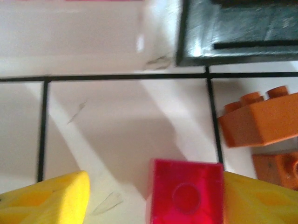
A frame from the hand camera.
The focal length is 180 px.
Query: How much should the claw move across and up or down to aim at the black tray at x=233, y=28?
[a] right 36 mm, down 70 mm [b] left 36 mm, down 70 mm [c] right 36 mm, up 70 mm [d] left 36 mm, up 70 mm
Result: c
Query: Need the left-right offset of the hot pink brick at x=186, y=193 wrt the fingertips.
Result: Right 16 mm.
